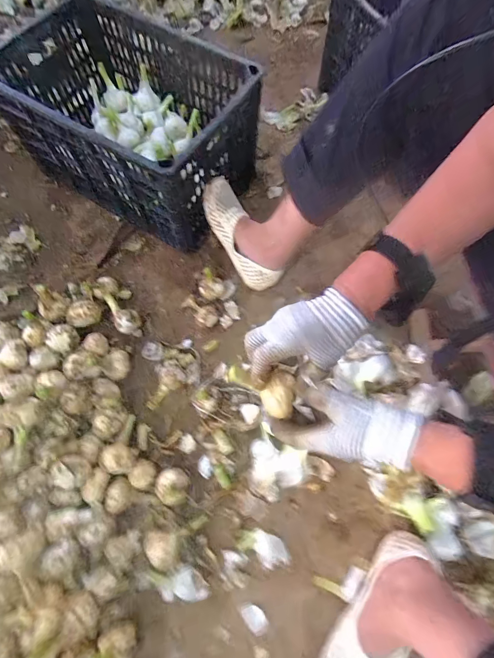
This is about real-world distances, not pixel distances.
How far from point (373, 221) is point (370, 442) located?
574 mm

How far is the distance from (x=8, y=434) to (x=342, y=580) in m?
0.557

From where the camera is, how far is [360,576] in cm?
47.1

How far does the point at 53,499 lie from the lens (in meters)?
0.476

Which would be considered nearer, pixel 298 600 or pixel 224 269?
pixel 298 600

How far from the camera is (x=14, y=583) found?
0.412 metres

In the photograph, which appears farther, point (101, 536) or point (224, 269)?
point (224, 269)

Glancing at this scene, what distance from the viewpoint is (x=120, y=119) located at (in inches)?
25.74

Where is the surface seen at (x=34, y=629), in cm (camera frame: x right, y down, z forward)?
(-27.7, 39.1, 40.5)

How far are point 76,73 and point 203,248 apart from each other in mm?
469

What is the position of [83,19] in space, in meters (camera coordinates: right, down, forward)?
(-0.326, -0.616, 0.611)

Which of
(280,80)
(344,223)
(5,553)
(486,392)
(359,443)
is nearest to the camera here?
(359,443)

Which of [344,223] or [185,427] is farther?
[344,223]

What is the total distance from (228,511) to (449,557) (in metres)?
0.336

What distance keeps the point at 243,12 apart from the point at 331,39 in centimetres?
39.5

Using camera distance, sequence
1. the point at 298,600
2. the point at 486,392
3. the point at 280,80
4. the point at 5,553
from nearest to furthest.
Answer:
the point at 5,553 → the point at 298,600 → the point at 486,392 → the point at 280,80

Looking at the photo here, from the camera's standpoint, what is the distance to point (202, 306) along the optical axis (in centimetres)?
60.4

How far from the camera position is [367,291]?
1.067 feet

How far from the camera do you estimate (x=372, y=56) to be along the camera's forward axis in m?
0.831

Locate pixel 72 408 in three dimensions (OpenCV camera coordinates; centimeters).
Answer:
(-28.4, 12.9, 50.5)

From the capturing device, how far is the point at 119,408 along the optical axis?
0.532 m

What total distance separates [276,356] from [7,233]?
695 millimetres

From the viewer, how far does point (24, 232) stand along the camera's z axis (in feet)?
2.202
